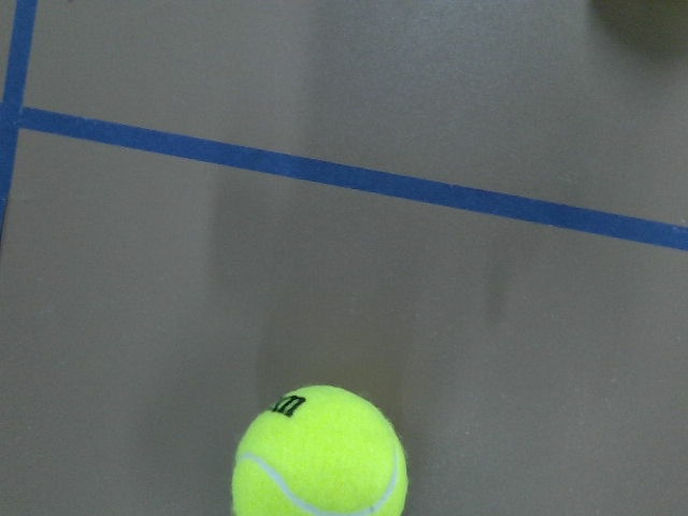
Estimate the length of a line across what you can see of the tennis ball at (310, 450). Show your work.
True size ≈ 6.3 cm
Edge pixels: (237, 450), (402, 450)
Apparent size = 402 − 237 = 165 px
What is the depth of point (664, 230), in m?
0.218
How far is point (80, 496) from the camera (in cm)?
24.3
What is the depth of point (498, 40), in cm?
21.7
